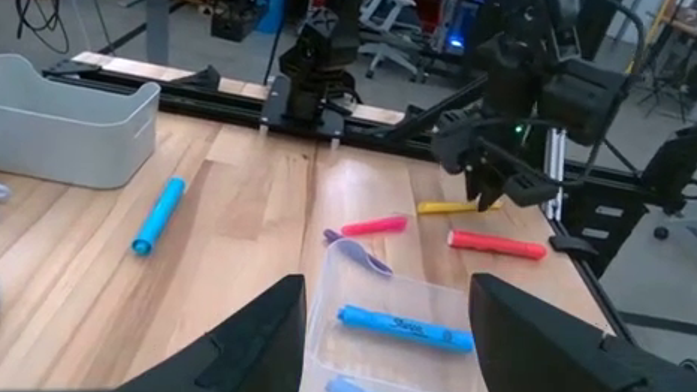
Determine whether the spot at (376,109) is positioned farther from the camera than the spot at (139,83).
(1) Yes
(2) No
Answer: (1) Yes
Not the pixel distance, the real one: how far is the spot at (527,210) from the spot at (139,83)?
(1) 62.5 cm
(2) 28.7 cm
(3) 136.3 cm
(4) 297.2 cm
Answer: (1) 62.5 cm
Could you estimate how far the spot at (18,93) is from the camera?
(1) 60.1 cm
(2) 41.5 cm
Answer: (1) 60.1 cm
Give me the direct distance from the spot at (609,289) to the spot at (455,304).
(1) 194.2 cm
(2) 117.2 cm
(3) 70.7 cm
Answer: (1) 194.2 cm
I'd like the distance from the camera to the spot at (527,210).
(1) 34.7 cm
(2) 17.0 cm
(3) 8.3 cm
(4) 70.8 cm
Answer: (4) 70.8 cm
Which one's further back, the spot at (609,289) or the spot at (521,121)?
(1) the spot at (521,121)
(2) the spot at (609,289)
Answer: (2) the spot at (609,289)
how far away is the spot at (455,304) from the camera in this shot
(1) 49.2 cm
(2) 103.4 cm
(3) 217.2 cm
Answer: (1) 49.2 cm
